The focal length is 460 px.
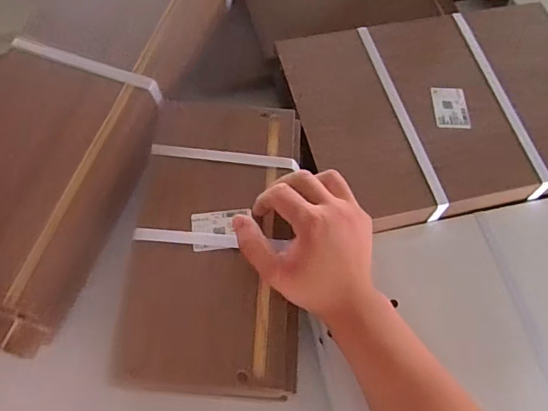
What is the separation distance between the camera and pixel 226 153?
1.585 ft

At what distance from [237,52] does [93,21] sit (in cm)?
19.0

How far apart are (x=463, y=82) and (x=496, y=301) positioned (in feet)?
0.85

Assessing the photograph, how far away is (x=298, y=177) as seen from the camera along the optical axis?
42.3 centimetres

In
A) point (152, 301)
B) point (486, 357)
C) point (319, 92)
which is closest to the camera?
point (152, 301)

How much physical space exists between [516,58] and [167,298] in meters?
0.49

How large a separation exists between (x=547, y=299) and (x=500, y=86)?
252mm

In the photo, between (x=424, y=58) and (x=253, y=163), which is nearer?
(x=253, y=163)

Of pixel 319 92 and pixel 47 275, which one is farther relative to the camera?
pixel 319 92

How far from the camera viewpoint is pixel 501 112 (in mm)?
534

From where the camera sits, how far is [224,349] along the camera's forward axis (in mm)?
412

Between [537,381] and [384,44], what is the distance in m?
0.42

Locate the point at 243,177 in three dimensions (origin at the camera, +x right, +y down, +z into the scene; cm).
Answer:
(-3.2, -2.9, 48.0)

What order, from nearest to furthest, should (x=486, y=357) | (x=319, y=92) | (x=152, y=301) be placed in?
(x=152, y=301) → (x=486, y=357) → (x=319, y=92)

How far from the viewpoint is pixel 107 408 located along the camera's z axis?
537 mm

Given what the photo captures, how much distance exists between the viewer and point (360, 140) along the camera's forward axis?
0.55 metres

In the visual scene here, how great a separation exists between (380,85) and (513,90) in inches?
6.12

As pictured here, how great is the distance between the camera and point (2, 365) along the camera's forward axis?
19.47 inches

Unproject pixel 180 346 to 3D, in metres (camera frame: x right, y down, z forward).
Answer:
(-0.085, 0.128, 0.412)

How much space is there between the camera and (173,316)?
0.42 meters

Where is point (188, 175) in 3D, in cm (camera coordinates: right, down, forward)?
(-9.0, -3.1, 47.9)

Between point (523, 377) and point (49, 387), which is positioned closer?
point (523, 377)

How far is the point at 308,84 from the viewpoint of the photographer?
57.2 cm
